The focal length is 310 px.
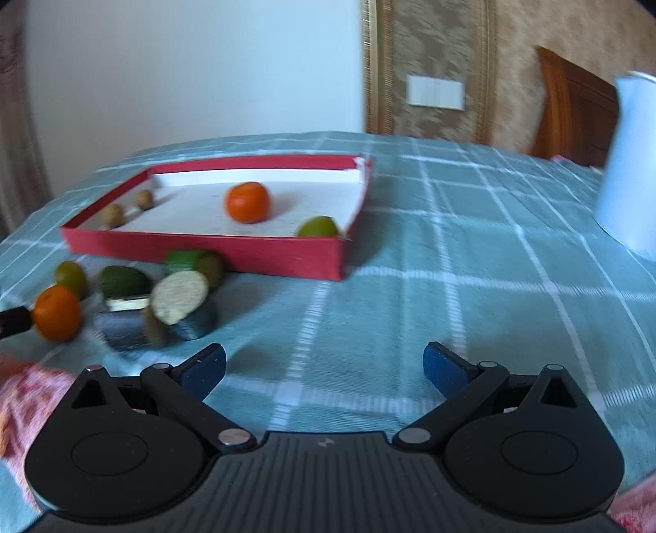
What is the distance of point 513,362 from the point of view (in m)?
0.149

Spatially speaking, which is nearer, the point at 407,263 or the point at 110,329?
the point at 110,329

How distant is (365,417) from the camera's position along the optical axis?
0.435ft

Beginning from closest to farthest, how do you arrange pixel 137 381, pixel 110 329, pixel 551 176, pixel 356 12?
pixel 137 381, pixel 110 329, pixel 551 176, pixel 356 12

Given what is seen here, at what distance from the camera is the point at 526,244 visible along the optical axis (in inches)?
9.81

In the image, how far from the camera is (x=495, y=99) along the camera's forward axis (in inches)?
30.99

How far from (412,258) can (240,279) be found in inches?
5.20

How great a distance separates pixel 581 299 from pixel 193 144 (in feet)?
2.529

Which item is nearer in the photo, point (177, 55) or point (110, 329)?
point (110, 329)

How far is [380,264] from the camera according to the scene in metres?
0.229

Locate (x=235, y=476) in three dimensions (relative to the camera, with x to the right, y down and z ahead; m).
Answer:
(-0.016, 0.036, 0.044)

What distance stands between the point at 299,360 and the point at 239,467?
0.115 meters

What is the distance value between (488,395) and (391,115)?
871 millimetres

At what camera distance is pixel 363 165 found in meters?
0.340

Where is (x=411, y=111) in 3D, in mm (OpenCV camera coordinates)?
(246, -466, 774)

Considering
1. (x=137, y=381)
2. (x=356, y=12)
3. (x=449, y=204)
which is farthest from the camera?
(x=356, y=12)

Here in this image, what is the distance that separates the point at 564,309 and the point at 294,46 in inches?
35.87

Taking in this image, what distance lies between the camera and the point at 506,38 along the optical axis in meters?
0.656

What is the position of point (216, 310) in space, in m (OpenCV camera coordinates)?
(-0.069, 0.024, 0.185)

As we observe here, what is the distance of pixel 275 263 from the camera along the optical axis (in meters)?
0.210

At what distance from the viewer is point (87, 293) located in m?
0.207

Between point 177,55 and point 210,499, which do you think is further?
point 177,55

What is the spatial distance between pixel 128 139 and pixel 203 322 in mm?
1000
